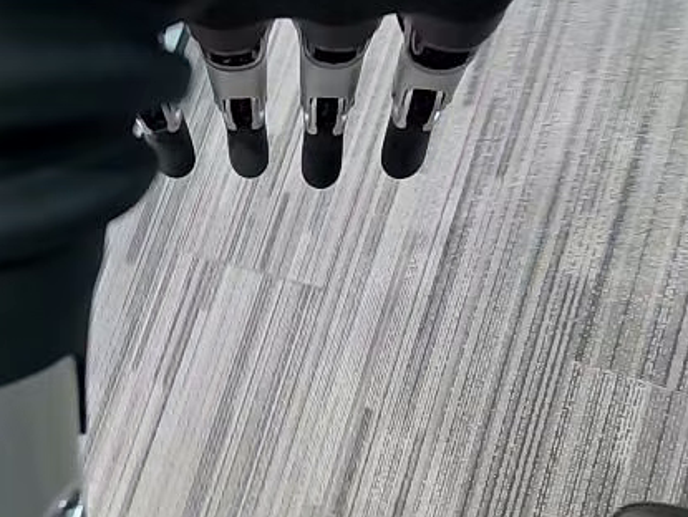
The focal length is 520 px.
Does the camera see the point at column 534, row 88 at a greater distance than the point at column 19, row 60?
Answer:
Yes.
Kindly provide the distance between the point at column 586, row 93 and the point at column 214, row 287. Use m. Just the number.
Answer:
0.538
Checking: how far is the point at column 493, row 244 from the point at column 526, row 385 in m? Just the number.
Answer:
0.161
